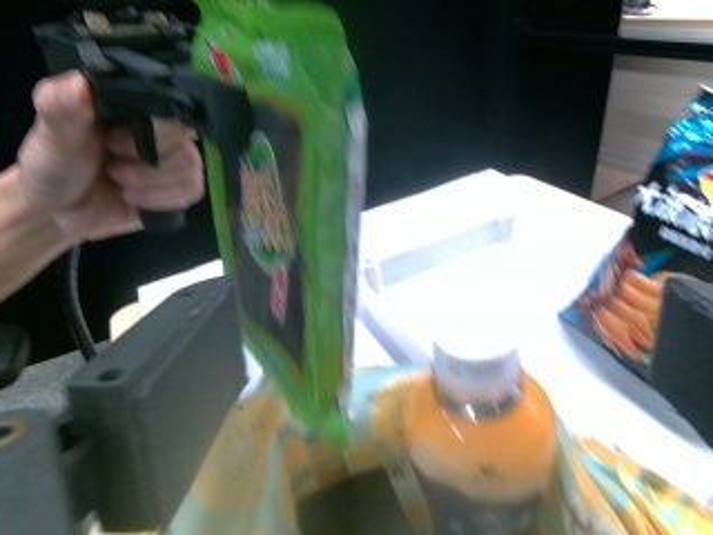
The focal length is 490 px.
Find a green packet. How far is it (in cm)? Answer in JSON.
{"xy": [297, 179], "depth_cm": 14.9}
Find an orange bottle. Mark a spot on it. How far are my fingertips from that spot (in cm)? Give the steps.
Where the fingertips would meet: pixel (441, 295), depth: about 11.2 cm
Orange bottle: pixel (480, 417), depth: about 17.1 cm
Forward = object depth - fingertip depth = 17.1 - 11.2 = 5.9 cm
Right of the fingertips: about 1.9 cm
Down from the fingertips: about 4.7 cm
Straight-line distance = sqrt(forward^2 + right^2 + down^2) = sqrt(5.9^2 + 1.9^2 + 4.7^2) = 7.8 cm
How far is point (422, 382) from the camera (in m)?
0.21
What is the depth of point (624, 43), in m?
1.17
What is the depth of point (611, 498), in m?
0.20
